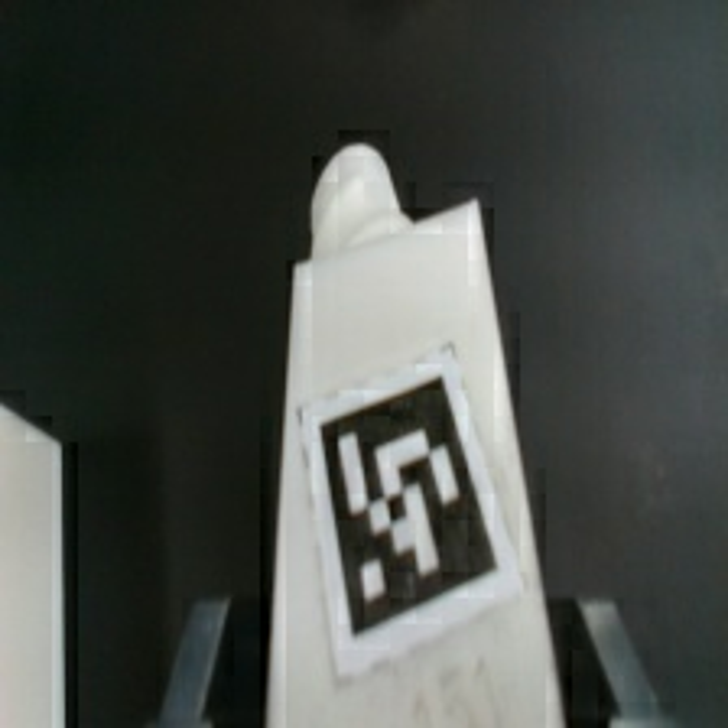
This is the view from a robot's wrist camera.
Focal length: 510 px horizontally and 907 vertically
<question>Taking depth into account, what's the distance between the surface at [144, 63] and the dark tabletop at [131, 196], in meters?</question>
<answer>~0.034m.</answer>
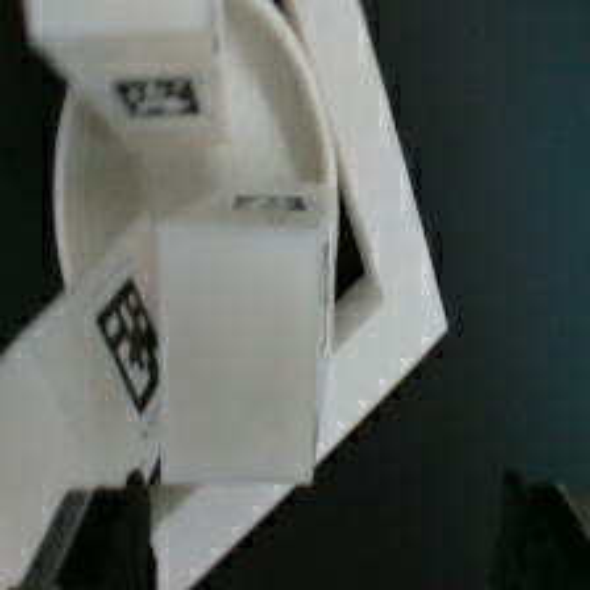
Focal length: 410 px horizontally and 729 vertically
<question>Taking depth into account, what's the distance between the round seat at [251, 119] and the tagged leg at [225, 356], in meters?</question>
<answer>~0.088m.</answer>
